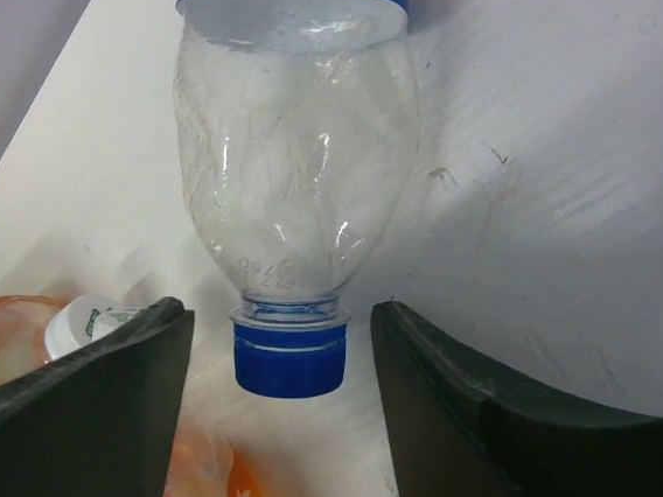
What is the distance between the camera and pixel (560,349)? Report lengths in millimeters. 130mm, roughly.
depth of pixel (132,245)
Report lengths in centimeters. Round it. Somewhere near 22cm.
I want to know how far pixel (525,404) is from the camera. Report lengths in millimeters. 76mm.
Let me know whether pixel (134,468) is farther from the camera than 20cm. no
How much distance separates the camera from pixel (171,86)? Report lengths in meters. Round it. 0.20m.
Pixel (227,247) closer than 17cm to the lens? yes
